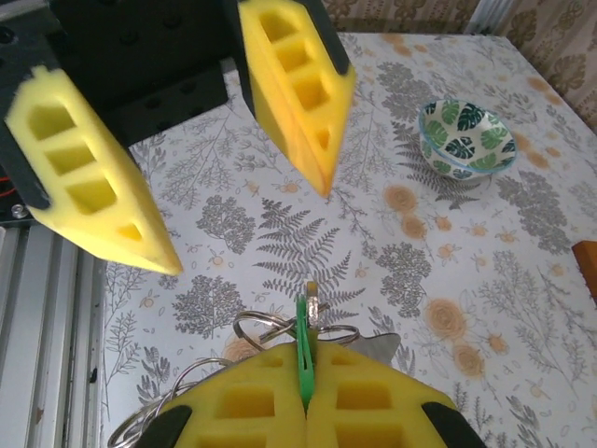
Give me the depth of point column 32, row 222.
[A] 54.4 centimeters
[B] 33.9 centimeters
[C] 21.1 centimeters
[B]
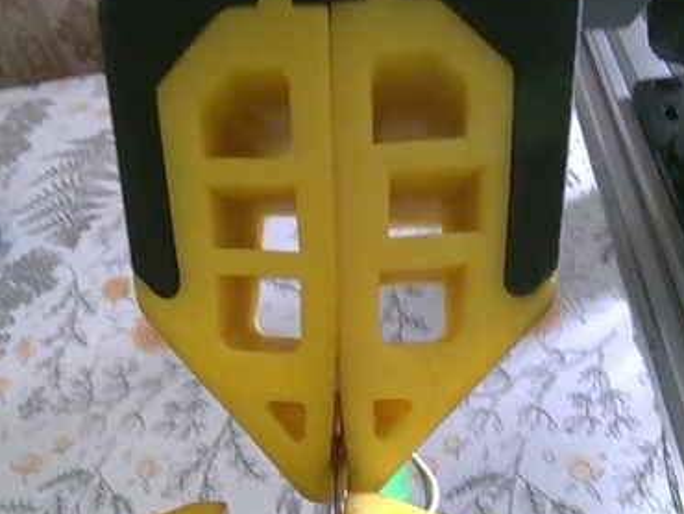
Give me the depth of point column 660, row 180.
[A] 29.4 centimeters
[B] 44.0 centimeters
[B]
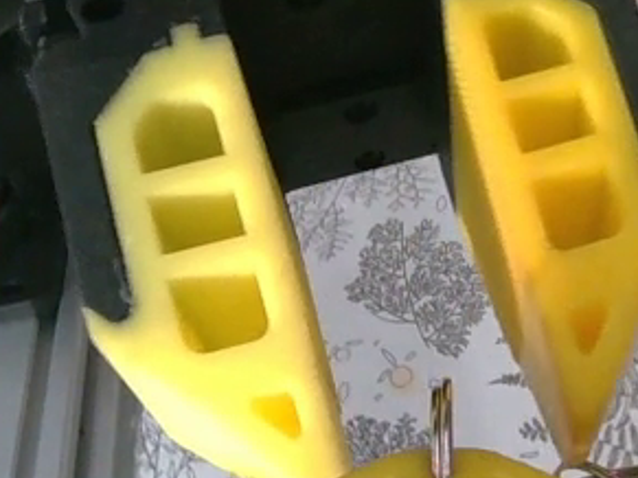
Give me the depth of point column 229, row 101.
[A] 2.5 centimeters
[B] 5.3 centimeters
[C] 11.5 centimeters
[C]
